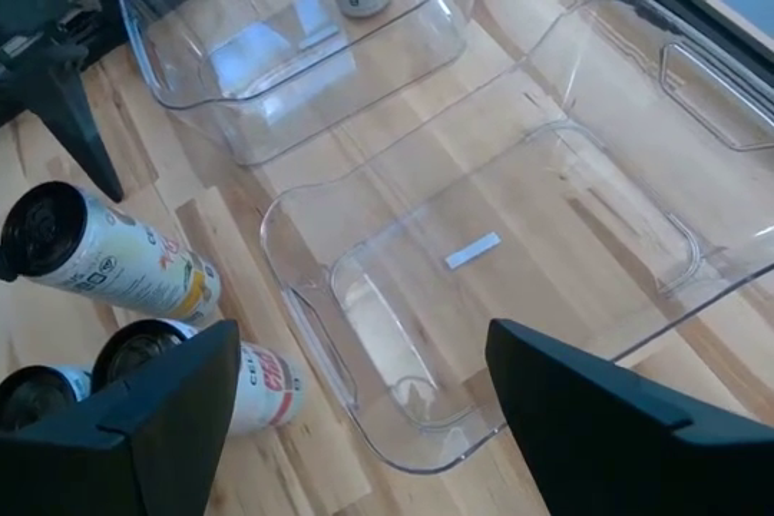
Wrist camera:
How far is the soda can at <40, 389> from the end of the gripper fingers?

18.8 cm

